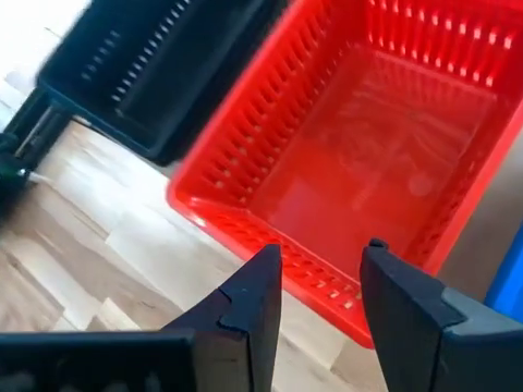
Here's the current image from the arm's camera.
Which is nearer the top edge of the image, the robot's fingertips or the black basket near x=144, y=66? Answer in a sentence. The black basket near x=144, y=66 is closer to the top edge than the robot's fingertips.
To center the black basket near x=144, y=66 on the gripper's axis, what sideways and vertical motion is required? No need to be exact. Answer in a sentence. In the tool frame, pointing the fingers straight at the black basket near x=144, y=66 calls for a shift of 12 cm to the left and 5 cm up.
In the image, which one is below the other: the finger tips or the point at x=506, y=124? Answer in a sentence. The finger tips appear below the point at x=506, y=124 in the image.
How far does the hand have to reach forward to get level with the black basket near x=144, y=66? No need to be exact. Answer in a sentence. Along the gripper's pointing direction, the black basket near x=144, y=66 lies ahead of the fingertips by 18 cm.
